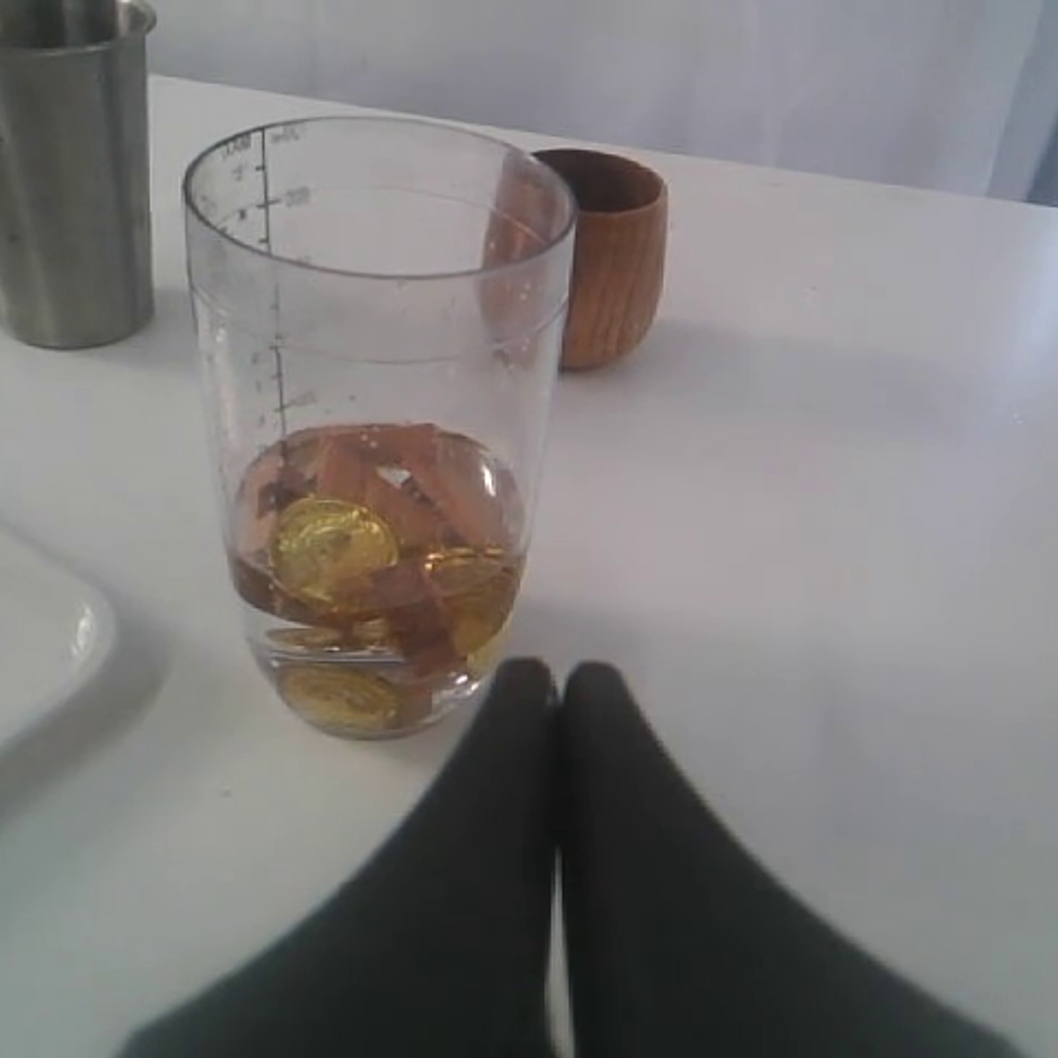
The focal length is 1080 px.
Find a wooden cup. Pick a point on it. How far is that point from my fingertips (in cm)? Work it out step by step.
Where the fingertips would meet: at (562, 788), depth ≈ 12.0 cm
Wooden cup: at (605, 252), depth ≈ 42.9 cm
Ahead = object depth − fingertip depth = 42.9 − 12.0 = 30.9 cm
Right of the fingertips ≈ 2.1 cm
Down from the fingertips ≈ -12.5 cm
Total distance = √(ahead² + right² + down²) = √(30.9² + 2.1² + (-12.5)²) = 33.4 cm
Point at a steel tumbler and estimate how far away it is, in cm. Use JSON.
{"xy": [40, 166], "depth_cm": 40.1}
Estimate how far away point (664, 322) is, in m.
0.53
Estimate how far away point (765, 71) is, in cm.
72.0
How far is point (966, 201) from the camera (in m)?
0.70
